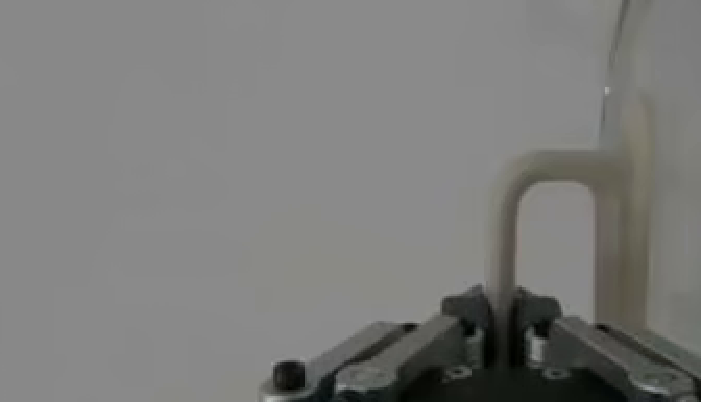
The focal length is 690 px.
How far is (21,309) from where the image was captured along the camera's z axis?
2.026 feet

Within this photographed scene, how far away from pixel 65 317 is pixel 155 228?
0.105m

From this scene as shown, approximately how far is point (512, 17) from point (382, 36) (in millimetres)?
109

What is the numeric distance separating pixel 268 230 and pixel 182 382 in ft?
0.480

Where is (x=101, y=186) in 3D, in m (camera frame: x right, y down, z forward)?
(-0.200, -0.014, 0.598)

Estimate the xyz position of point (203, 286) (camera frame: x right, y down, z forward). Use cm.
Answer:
(-11.8, 6.9, 60.1)

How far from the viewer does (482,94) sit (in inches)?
22.03

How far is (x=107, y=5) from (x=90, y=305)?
24.6 centimetres

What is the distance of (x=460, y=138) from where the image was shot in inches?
22.27

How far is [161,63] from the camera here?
580 mm

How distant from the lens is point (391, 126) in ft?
1.869

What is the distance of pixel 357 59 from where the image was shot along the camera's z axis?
0.565 metres

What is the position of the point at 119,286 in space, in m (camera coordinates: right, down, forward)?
(-0.186, 0.068, 0.607)

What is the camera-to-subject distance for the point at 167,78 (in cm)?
58.1

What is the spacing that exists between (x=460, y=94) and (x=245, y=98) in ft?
0.579

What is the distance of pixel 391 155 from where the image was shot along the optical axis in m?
0.573

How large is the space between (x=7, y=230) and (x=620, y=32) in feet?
1.748

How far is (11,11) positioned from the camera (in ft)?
1.923
